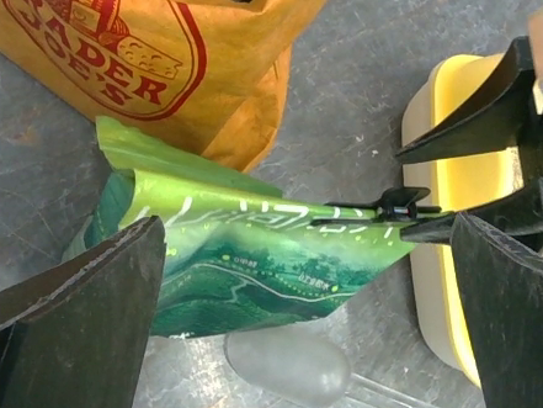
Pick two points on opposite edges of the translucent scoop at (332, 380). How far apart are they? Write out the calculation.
Physical size ≈ 5.0 cm
Endpoints: (321, 407), (345, 353)
Size in the image = √((345 - 321)² + (407 - 353)²) = 59 px
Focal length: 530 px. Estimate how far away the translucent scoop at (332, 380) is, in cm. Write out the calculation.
Depth = focal length × physical size / size in the image = 530 × 5.0 / 59 = 44.9 cm
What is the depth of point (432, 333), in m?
0.540
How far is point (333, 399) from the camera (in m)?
0.461
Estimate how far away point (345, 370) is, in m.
0.473
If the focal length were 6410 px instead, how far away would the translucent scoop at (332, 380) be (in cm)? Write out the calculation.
Depth = focal length × physical size / size in the image = 6410 × 5.0 / 59 = 543.2 cm
